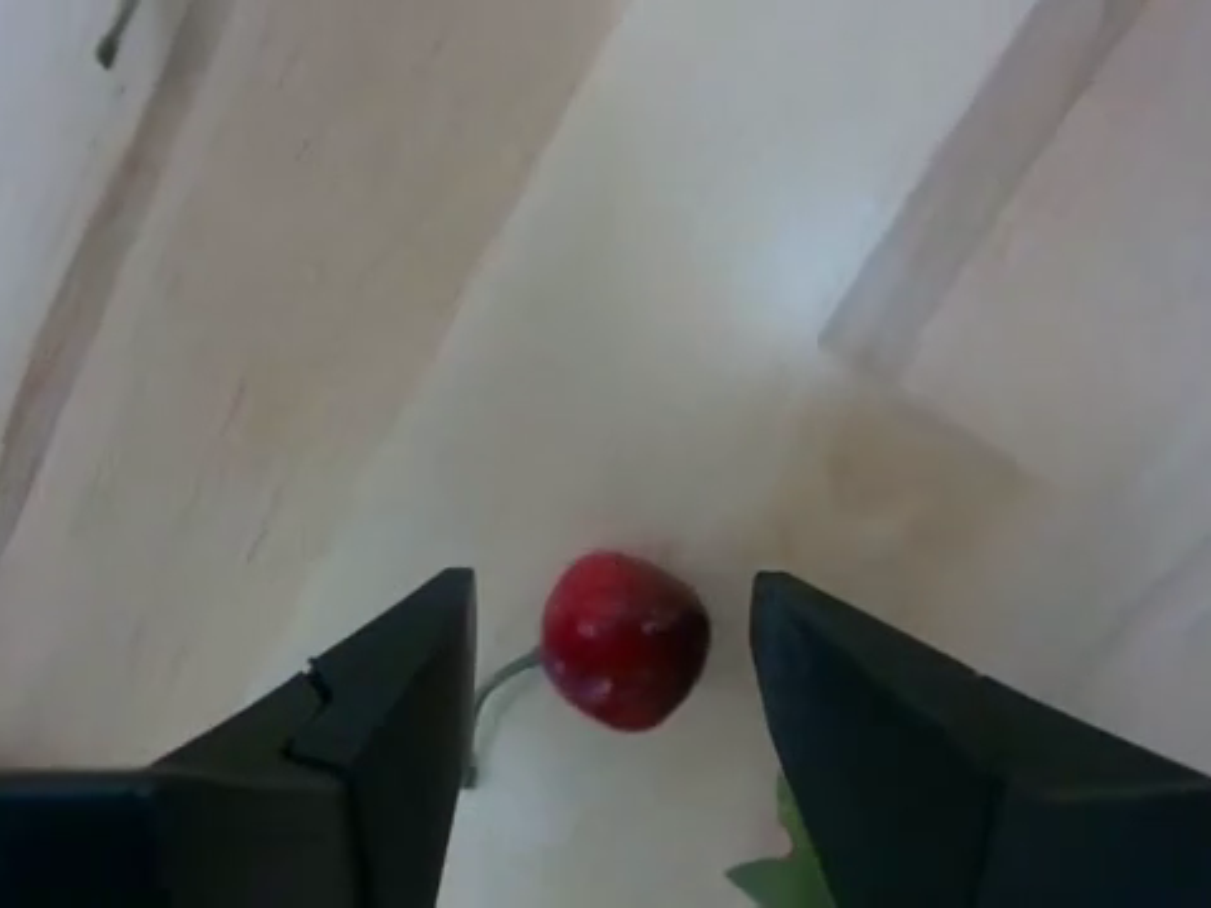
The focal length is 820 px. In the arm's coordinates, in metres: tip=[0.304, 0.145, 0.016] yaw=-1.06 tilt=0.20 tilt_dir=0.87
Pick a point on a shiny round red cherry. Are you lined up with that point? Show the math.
Shiny round red cherry: at (621, 639)
Where the gripper would land: (617, 603)
Gap right in the image ≈ 0.000 m
Gap up in the image ≈ -0.004 m
Image right, in the arm's axes = (cos(yaw), sin(yaw)) = (cos(-1.06), sin(-1.06)) = (0.489, -0.872)
Image up, in the arm's axes = (-sin(yaw), cos(yaw)) = (0.872, 0.489)
Move = gap right * image right + gap up * image up = 0.000 * (0.489, -0.872) + (-0.004) * (0.872, 0.489) = (-0.003, -0.002) m
Target = tip + move = (0.304, 0.145) + (-0.003, -0.002) = (0.301, 0.143) m
Length of the move = sqrt((-0.003)^2 + (-0.002)^2) = 0.004 m
Lined up (within 0.02 m)? 0.004 < 0.02, so yes
